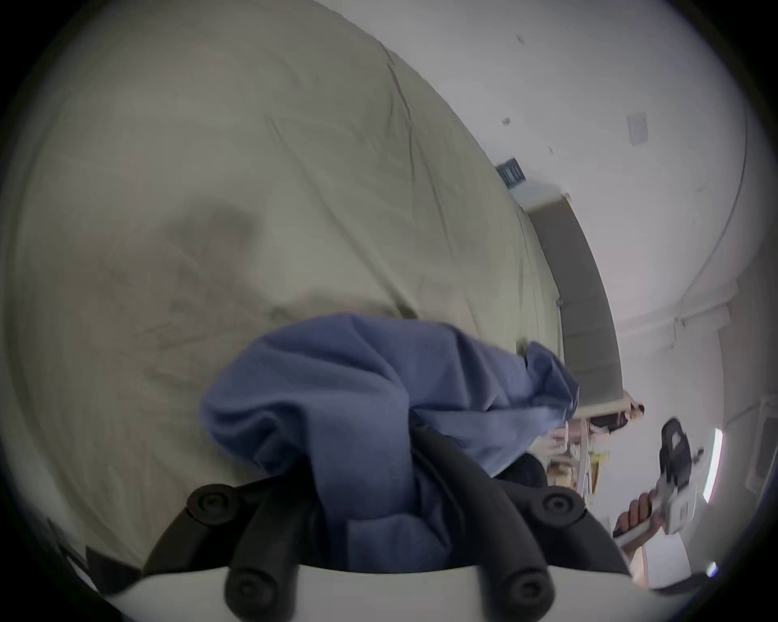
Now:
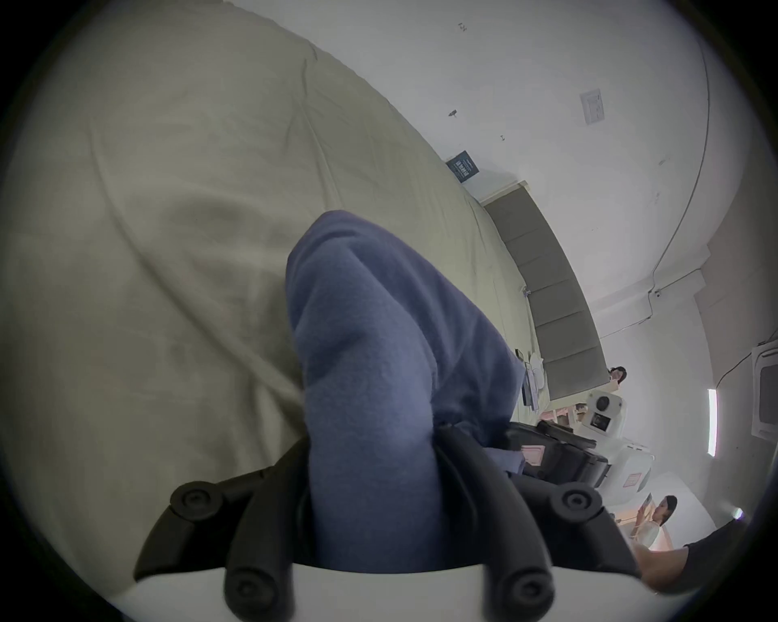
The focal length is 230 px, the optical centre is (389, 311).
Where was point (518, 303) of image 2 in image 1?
[551, 312]
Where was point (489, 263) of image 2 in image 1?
[531, 271]
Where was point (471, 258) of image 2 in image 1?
[519, 266]
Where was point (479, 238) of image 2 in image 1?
[524, 247]
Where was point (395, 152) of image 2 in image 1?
[465, 160]
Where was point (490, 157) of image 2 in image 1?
[538, 168]
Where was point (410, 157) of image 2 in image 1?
[474, 166]
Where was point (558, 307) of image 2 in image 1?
[586, 321]
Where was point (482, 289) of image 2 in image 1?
[526, 295]
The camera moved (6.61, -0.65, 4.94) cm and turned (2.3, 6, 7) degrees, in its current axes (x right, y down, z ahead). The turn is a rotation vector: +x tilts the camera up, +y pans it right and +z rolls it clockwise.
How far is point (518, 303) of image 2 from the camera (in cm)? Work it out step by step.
In image 1: (551, 312)
Lens distortion: too large to triangulate
Estimated depth ≈ 77.7 cm
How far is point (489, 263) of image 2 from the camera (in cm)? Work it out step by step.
In image 1: (531, 271)
Lens distortion: too large to triangulate
Estimated depth ≈ 62.8 cm
